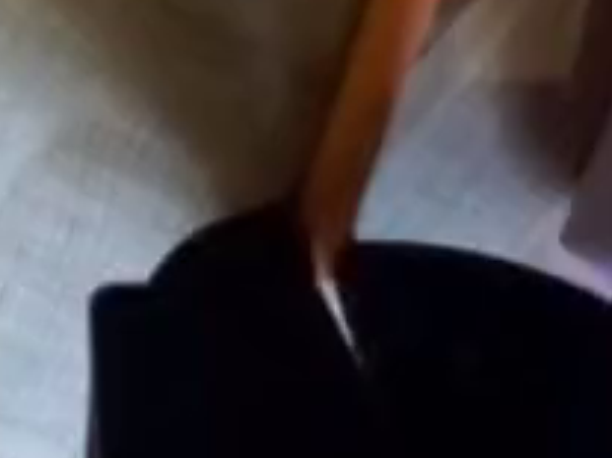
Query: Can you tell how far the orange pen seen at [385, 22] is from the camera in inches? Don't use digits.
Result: seven inches
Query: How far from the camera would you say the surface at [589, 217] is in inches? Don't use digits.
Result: eight inches
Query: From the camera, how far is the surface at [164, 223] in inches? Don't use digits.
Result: eight inches
